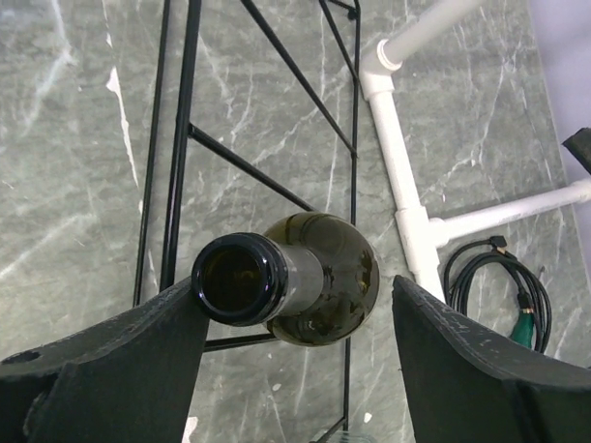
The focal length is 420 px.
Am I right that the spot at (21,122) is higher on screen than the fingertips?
Yes.
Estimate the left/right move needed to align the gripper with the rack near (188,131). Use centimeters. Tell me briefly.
4.6 cm left to line up with the rack near (188,131).
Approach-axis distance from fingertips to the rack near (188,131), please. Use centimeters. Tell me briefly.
Still 5.4 cm.
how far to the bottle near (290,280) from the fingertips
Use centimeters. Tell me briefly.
Estimated at 3.4 cm.
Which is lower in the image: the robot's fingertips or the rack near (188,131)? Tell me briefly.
In the image, the robot's fingertips appear lower than the rack near (188,131).
